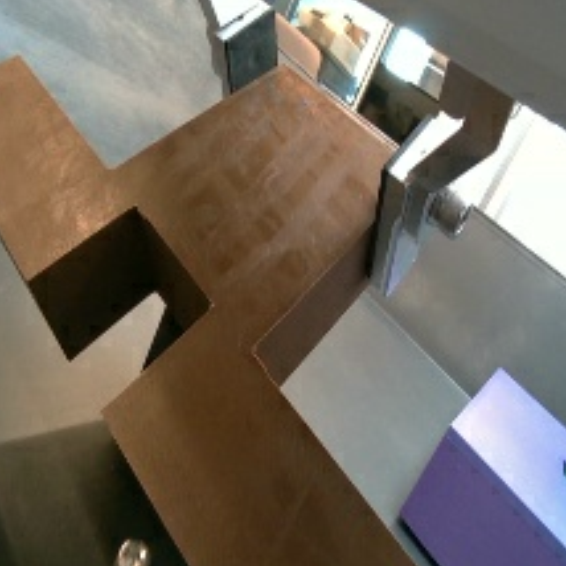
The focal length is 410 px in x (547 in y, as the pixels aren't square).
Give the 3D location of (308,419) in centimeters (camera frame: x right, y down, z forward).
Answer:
(1.6, 6.3, 25.5)

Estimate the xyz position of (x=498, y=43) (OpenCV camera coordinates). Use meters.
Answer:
(0.032, -0.027, 0.060)

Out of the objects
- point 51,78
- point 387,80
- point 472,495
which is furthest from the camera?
point 387,80

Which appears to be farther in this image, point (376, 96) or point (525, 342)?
point (376, 96)

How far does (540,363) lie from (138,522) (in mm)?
460

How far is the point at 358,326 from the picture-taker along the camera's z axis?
1.432 feet

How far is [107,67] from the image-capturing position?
304 millimetres

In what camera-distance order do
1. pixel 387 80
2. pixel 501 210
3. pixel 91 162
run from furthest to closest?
pixel 387 80
pixel 501 210
pixel 91 162

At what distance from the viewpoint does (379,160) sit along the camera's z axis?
0.124m

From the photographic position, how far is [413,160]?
0.334 ft

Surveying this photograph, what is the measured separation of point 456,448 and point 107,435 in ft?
0.546

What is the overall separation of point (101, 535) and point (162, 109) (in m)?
0.277

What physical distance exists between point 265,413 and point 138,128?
281mm

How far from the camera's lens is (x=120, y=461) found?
0.490 ft

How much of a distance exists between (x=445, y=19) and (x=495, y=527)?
0.198 metres

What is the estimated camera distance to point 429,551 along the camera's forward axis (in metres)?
0.217

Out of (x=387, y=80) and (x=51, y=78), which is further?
(x=387, y=80)

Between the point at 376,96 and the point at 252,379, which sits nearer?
the point at 252,379

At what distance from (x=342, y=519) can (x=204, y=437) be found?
28 millimetres

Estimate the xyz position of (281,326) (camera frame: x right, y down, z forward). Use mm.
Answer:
(0, 8, 97)

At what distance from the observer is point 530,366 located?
0.455 m

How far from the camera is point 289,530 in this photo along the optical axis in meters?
0.074

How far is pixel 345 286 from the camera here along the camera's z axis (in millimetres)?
116
